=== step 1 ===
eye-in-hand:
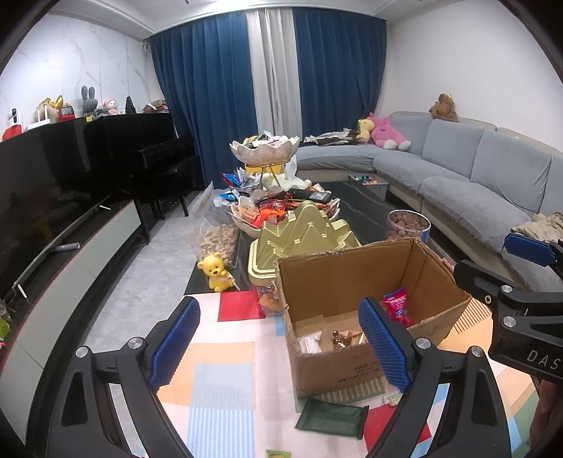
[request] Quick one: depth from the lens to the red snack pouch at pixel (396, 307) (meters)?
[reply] approximately 0.32 m
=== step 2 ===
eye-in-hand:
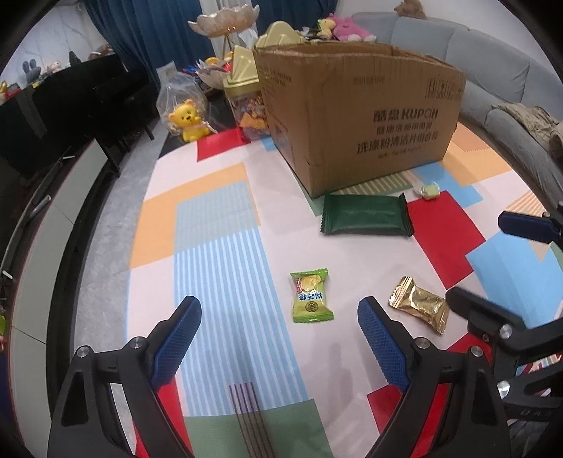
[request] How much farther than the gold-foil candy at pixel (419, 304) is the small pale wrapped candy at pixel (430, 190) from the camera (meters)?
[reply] approximately 0.07 m
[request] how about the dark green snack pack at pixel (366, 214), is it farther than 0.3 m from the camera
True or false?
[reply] false
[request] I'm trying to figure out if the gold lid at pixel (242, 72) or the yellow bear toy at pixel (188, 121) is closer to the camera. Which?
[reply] the gold lid
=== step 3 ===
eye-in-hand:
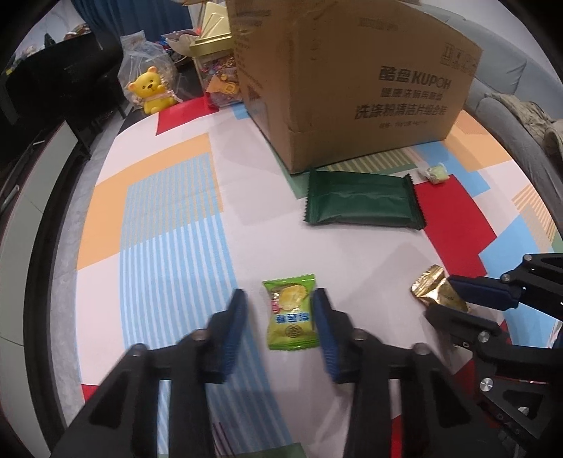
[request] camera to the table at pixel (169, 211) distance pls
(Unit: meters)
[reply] approximately 0.17 m
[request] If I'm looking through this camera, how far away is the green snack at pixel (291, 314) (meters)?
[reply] approximately 0.11 m
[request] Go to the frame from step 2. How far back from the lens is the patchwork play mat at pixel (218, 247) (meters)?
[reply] approximately 0.22 m
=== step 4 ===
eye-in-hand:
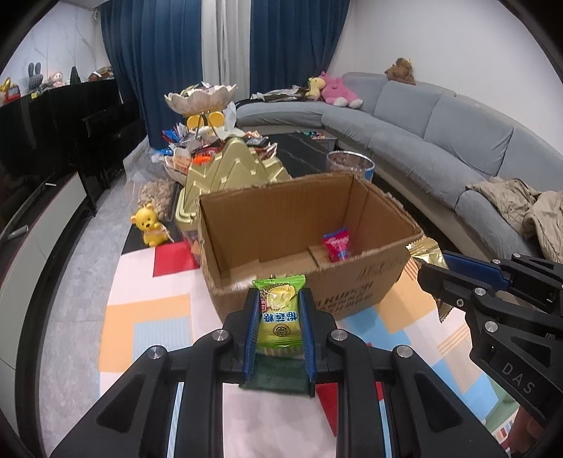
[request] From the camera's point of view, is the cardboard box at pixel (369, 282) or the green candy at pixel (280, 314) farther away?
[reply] the cardboard box
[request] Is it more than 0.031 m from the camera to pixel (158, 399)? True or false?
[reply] true
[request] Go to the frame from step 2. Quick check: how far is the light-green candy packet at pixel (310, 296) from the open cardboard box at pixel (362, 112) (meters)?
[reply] approximately 0.16 m
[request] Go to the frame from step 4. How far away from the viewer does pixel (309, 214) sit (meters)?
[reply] approximately 0.33 m
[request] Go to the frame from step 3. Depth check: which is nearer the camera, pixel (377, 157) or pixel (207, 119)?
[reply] pixel (377, 157)
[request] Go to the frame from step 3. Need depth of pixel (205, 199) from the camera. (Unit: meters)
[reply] approximately 0.17 m
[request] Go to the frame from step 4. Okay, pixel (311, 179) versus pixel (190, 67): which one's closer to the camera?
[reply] pixel (311, 179)
